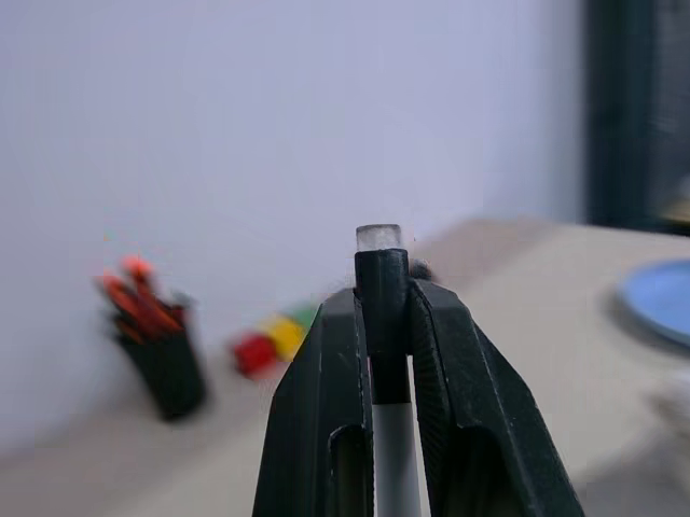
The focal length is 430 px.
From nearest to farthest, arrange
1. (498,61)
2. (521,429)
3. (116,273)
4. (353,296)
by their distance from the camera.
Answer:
(521,429)
(353,296)
(116,273)
(498,61)

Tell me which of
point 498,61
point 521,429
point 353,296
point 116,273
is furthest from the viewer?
point 498,61

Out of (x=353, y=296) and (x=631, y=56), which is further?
(x=631, y=56)

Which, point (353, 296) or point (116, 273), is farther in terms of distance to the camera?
point (116, 273)

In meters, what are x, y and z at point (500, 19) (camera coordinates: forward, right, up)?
(0.840, 0.312, 0.482)

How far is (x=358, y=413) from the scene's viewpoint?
6.1 centimetres

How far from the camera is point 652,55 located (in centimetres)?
89.6

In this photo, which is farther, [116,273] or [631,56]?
[631,56]

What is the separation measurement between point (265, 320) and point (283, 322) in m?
0.10

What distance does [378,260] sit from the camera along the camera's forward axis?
0.320 feet

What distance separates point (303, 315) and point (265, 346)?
0.07 m

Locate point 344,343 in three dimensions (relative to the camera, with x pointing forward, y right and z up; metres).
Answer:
(0.073, 0.000, -0.014)

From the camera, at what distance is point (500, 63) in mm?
862

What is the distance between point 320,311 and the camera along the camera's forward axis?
85 mm

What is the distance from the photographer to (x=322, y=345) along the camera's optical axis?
0.07 metres

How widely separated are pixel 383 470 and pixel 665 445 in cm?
33.6

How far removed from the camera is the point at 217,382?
514mm

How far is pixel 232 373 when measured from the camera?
1.736 feet

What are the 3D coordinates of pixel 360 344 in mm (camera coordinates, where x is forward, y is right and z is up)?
(74, 3, -15)

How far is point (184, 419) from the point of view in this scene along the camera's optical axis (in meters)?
0.46

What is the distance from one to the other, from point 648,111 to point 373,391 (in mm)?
1136

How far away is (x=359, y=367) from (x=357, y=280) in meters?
0.04
